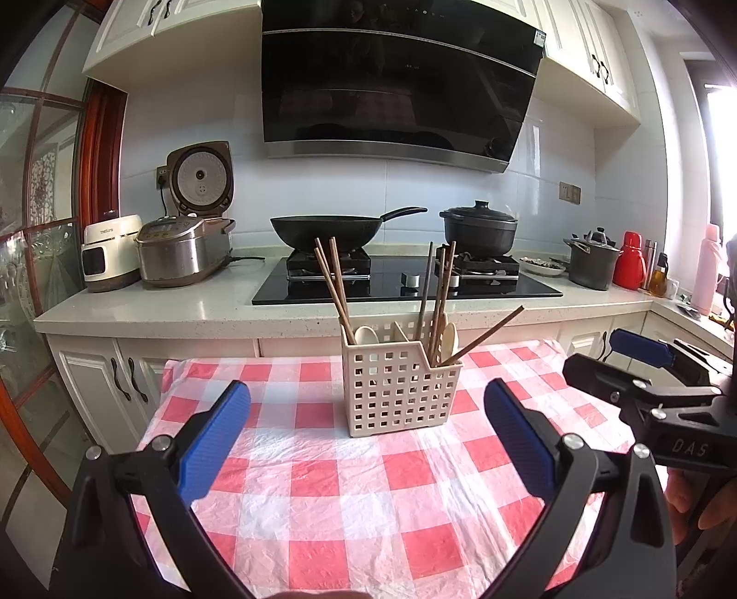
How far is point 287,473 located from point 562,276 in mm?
1090

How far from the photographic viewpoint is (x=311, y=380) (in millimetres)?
483

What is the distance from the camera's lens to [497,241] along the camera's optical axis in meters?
0.74

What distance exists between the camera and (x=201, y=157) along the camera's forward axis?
0.76 meters

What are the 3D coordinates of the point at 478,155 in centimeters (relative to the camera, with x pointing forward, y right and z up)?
(91.0, 41.8, 55.3)

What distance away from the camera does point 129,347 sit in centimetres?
48.5

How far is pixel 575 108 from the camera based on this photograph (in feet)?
2.91

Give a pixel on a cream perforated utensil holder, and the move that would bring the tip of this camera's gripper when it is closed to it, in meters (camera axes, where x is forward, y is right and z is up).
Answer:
(400, 390), offset (0.210, 0.041, -0.074)

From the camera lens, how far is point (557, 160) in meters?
1.06

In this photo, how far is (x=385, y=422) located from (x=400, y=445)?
3.8 centimetres

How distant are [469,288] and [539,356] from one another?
0.25 metres

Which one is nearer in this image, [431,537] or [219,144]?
[431,537]

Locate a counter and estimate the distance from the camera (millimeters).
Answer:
(184, 304), 547 millimeters

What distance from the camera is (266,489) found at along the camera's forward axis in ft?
0.87

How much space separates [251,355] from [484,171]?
1.11 meters

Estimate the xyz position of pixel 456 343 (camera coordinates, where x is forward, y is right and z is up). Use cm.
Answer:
(35.3, 11.4, -5.2)

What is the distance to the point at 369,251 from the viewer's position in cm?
105.8

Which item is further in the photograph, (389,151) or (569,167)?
(569,167)

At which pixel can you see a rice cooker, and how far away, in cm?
(182, 251), 62.6 cm

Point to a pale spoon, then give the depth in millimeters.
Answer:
[366, 334], 380 millimeters

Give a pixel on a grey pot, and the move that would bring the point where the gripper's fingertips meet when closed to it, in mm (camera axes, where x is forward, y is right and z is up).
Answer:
(592, 265), offset (617, 773, 164)

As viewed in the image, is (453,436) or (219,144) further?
(219,144)

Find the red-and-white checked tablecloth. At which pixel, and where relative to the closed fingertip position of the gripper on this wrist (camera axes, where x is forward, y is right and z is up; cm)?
[350,489], offset (14.7, -1.9, -17.9)
